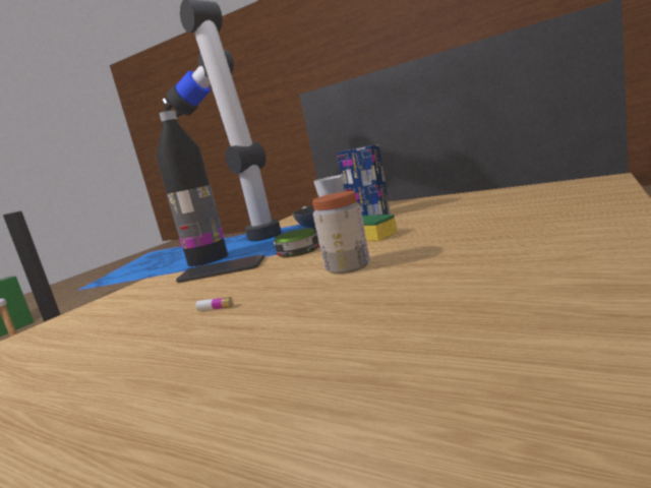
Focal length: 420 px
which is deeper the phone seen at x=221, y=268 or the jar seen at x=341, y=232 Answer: the phone
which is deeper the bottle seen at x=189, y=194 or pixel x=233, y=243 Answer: pixel x=233, y=243
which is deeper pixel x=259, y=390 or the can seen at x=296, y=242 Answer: the can seen at x=296, y=242
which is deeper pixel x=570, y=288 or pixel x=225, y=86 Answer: pixel x=225, y=86
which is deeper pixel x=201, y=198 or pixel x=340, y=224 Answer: pixel x=201, y=198
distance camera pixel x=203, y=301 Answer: 22.4 in
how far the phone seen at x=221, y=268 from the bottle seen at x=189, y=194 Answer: 7.0 in
